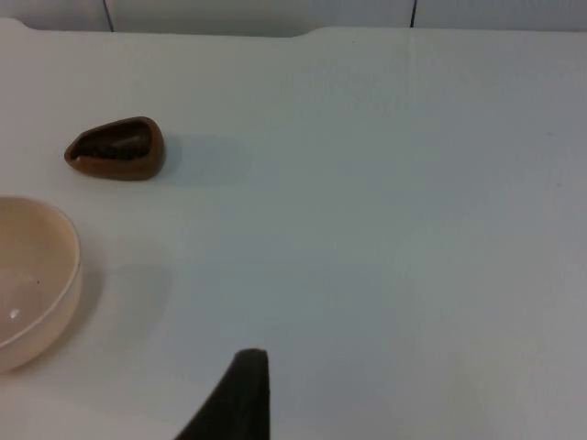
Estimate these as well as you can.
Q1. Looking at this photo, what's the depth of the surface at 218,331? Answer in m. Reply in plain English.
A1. From the viewpoint of this photo, the surface at 218,331 is 0.436 m away.

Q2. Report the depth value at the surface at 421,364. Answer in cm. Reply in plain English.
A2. The surface at 421,364 appears at a camera distance of 41.2 cm.

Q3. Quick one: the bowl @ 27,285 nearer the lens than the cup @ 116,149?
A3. yes

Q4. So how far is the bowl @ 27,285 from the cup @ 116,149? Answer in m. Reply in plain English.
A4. Measured point to point, the bowl @ 27,285 and the cup @ 116,149 are 0.158 m apart.

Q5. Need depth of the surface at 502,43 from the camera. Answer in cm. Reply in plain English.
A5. The estimated depth of the surface at 502,43 from the camera is 69.0 cm.

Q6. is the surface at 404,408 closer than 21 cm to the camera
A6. no

